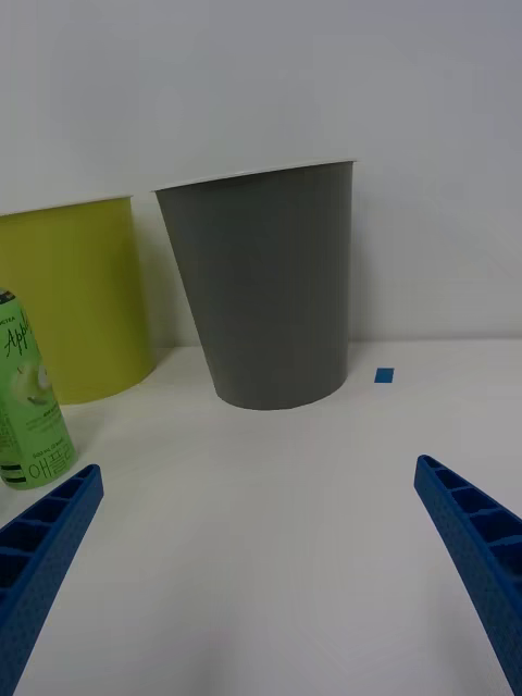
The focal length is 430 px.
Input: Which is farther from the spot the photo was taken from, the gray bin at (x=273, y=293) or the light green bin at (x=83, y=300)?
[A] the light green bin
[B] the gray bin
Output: A
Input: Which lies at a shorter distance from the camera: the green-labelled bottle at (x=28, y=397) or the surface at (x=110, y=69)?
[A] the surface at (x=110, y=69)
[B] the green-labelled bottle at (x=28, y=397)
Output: B
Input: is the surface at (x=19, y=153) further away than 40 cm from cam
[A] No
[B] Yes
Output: B
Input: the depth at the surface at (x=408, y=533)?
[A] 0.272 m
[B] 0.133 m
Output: A
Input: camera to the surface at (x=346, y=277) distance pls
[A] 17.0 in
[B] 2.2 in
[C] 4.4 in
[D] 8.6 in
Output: A
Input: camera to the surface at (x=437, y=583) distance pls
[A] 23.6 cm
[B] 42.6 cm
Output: A
